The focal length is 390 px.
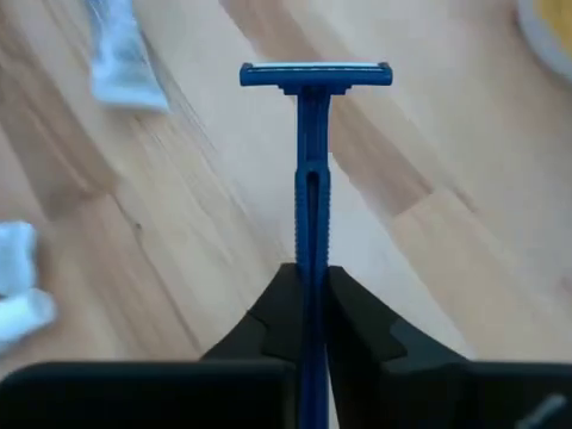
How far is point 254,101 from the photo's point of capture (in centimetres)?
19.8

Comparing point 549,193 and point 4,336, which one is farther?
point 549,193

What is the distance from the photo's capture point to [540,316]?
16.9 centimetres

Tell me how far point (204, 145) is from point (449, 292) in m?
0.133

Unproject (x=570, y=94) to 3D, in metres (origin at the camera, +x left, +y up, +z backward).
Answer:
(-0.145, 0.061, -0.199)

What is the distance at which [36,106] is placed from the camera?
0.646 feet

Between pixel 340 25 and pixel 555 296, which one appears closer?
pixel 555 296

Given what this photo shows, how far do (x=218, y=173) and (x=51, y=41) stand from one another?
0.124 metres

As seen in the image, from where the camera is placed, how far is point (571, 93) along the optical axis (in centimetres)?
19.9

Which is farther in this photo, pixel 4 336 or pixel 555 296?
pixel 555 296

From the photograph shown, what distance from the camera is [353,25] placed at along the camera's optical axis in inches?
8.29

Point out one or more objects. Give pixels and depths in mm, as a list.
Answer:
- blue razor (310,179): 105 mm

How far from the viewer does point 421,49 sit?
0.206 metres

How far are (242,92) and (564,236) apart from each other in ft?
0.550

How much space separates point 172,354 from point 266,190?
0.277ft

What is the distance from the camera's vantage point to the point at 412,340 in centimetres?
6.6

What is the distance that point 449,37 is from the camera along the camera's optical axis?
209 millimetres

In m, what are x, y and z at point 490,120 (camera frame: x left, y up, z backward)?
(-0.102, 0.047, -0.195)
